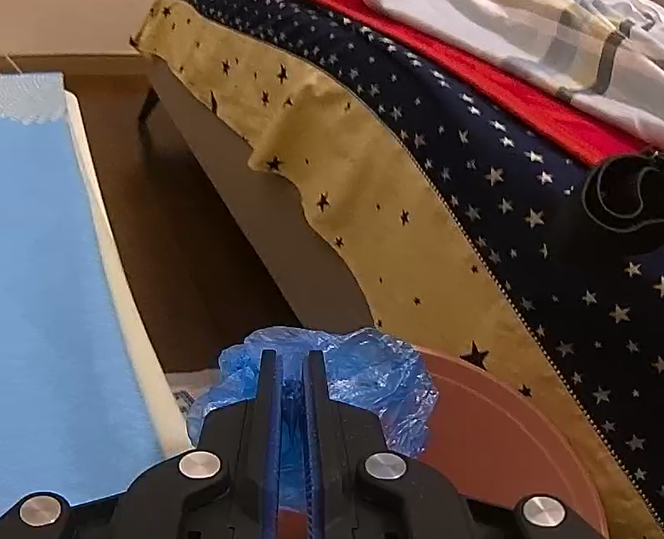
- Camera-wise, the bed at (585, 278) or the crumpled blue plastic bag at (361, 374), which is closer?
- The crumpled blue plastic bag.
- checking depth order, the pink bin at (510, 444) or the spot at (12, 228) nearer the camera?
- The spot at (12, 228).
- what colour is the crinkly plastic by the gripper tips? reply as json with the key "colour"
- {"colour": "blue"}
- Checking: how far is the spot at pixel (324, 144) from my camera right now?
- 19.8 inches.
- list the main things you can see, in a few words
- plastic bag, round tub, star-patterned fabric, plaid cloth, gripper
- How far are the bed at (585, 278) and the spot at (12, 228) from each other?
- 13.9 inches.
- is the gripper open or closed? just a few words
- nearly closed
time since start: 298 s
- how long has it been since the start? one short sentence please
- it's been 298 seconds since the start.
